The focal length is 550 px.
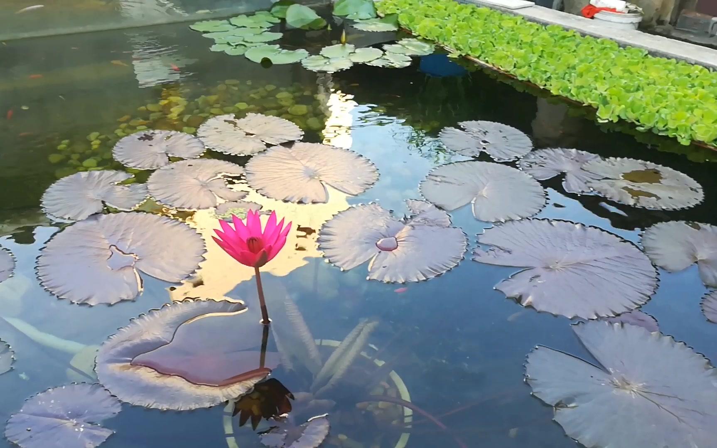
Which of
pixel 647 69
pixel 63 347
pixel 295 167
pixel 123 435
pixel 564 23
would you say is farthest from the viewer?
pixel 564 23

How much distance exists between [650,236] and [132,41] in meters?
3.36

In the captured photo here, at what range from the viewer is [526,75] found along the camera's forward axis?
123 inches

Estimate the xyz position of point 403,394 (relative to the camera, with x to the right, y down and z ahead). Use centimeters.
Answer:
(11, 41, 131)

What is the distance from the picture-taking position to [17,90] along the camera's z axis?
9.48 ft

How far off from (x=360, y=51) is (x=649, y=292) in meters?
2.47

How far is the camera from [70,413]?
1208mm

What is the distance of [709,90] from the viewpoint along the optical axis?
264 cm

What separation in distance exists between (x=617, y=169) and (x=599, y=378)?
1206 mm

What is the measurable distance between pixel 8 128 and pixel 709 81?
3.37 metres

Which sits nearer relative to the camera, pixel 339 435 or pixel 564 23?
pixel 339 435

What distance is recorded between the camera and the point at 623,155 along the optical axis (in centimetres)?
239

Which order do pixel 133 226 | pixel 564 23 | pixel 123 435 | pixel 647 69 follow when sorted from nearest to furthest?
pixel 123 435, pixel 133 226, pixel 647 69, pixel 564 23

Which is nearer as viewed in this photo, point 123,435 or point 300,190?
point 123,435

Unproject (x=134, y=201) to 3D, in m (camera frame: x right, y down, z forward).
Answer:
(-0.80, -0.08, 1.96)

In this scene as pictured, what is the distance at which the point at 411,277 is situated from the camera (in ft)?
5.36

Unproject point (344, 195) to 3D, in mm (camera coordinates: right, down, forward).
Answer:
(-52, -107, 2047)

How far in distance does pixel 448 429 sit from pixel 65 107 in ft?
8.07

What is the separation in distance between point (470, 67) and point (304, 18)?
1.30 meters

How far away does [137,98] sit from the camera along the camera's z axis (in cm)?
283

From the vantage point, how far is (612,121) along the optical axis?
267 cm

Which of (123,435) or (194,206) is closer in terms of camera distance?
(123,435)

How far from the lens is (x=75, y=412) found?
3.97 feet
